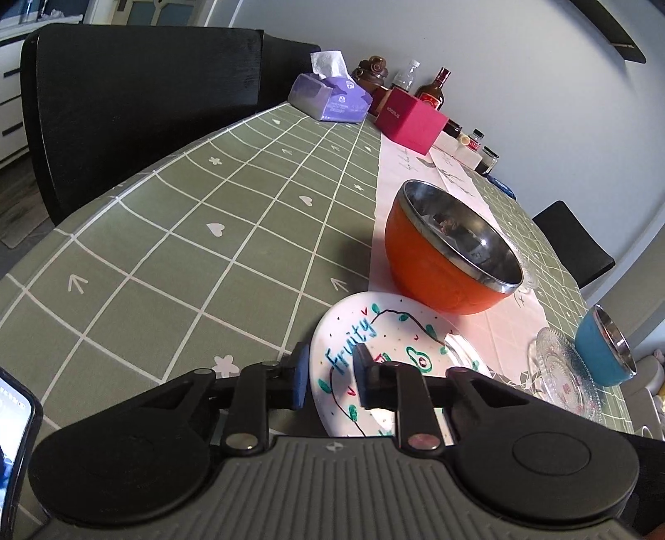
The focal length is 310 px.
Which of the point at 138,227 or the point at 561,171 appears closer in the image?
the point at 138,227

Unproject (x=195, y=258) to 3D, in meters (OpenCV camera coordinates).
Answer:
(-0.090, -0.012, 0.188)

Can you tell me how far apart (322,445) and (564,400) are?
35.3 cm

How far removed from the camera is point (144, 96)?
0.720ft

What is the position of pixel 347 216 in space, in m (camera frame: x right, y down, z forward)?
(0.014, -0.062, 0.313)

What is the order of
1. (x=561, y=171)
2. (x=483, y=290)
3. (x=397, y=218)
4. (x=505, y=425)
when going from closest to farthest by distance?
(x=505, y=425), (x=483, y=290), (x=397, y=218), (x=561, y=171)

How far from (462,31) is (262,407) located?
1195 mm

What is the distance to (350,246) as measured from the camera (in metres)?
0.278

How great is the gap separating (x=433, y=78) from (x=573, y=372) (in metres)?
0.994

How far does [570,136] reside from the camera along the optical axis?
0.870m

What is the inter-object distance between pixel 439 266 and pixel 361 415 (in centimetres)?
11.2

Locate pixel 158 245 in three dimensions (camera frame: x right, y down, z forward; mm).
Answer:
(-116, -21, 181)

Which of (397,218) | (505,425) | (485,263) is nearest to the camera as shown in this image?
(505,425)

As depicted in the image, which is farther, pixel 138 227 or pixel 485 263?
pixel 485 263

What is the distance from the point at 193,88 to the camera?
305mm

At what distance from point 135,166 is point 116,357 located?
195mm

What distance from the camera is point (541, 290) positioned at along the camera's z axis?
1.491 feet

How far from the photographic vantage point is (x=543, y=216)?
92.4cm

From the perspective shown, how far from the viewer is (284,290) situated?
0.205 m

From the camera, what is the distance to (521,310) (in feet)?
1.176

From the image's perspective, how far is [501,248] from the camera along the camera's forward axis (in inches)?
10.56

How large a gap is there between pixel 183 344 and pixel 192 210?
0.383ft

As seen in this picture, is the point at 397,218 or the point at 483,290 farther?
the point at 397,218
